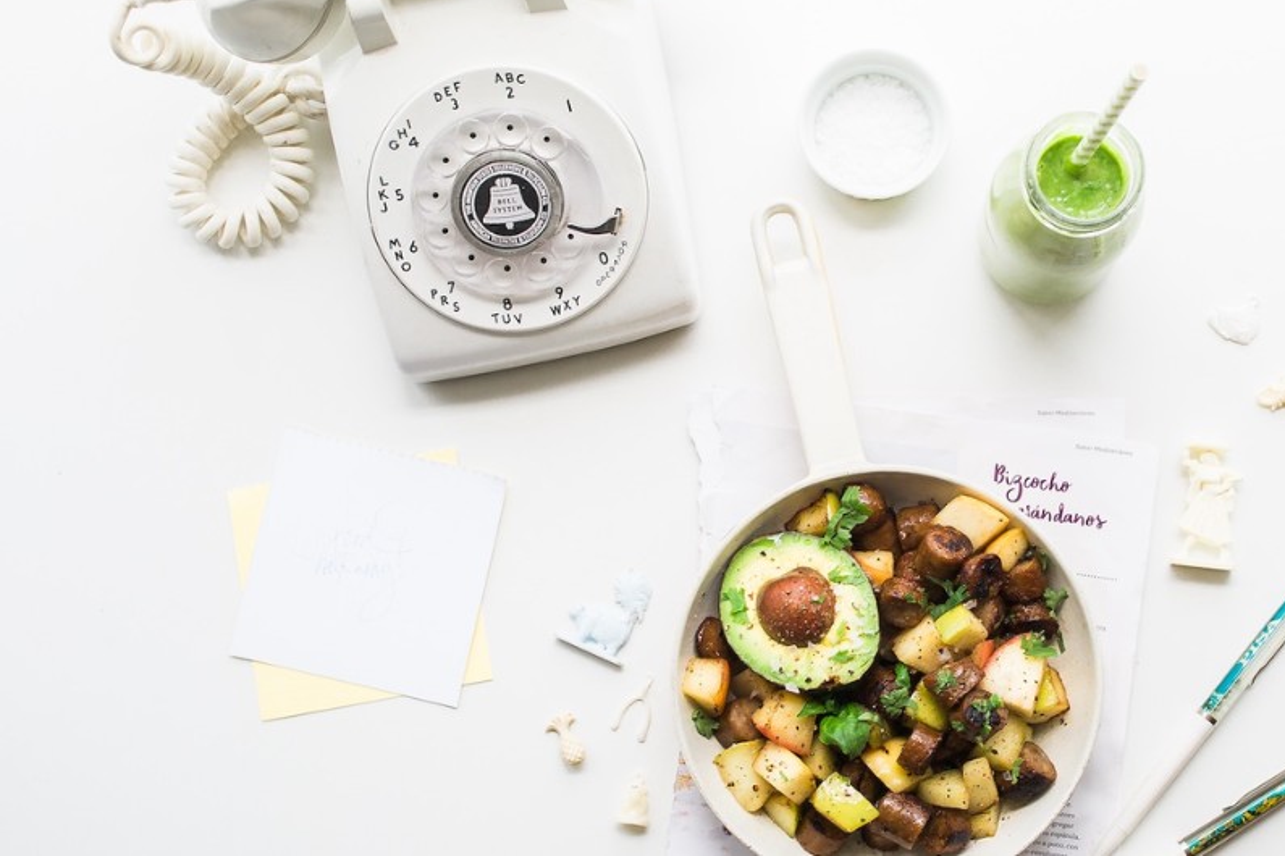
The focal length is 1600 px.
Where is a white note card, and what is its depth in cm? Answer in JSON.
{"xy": [370, 567], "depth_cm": 76.8}
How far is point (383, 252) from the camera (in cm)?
72.4
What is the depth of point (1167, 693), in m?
0.76
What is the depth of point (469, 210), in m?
0.71
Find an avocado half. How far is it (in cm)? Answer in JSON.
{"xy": [820, 653], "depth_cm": 67.9}
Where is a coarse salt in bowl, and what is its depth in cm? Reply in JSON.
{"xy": [873, 125], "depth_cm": 75.8}
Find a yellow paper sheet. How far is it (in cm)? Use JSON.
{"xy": [304, 683], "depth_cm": 77.1}
